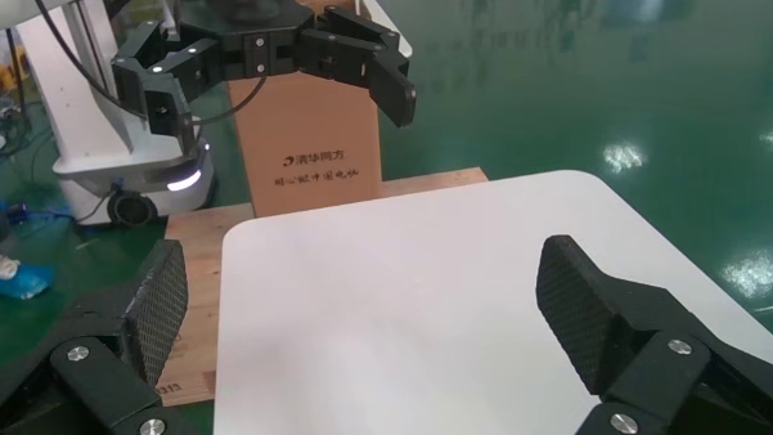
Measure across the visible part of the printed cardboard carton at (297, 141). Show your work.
Real span: about 35.6 cm
Edge pixels: (241, 151), (378, 129)
Span in pixels = sqrt((378 - 241)^2 + (151 - 129)^2) = 139 px
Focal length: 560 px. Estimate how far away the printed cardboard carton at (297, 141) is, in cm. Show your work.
Depth = focal length * real span / span in pixels = 560 * 35.6 / 139 = 143.4 cm
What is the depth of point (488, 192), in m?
0.828
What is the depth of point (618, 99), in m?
2.298
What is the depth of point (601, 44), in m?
2.752
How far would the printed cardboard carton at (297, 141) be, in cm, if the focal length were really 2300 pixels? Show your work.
Depth = focal length * real span / span in pixels = 2300 * 35.6 / 139 = 589.1 cm
